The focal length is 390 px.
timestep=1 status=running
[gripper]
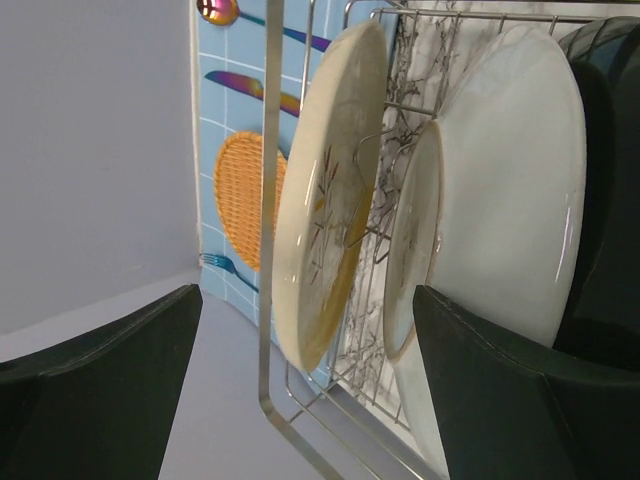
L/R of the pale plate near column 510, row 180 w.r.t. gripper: Right
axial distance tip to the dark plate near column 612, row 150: 8 millimetres
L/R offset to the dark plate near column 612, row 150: Right 87 millimetres
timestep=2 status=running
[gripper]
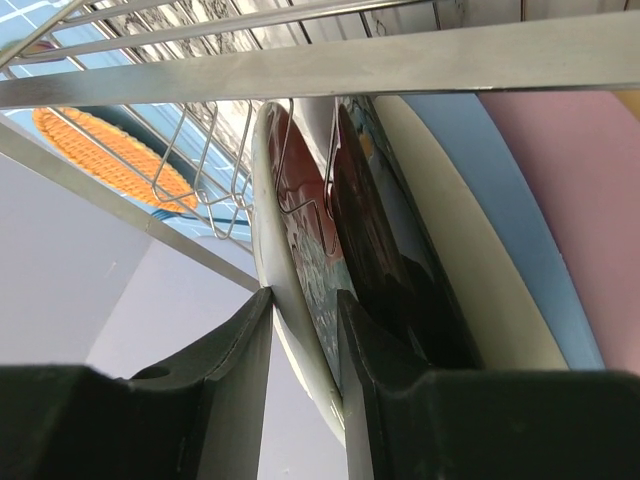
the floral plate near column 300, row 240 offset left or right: Left 2 millimetres
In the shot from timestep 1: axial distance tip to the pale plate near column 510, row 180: 16 millimetres
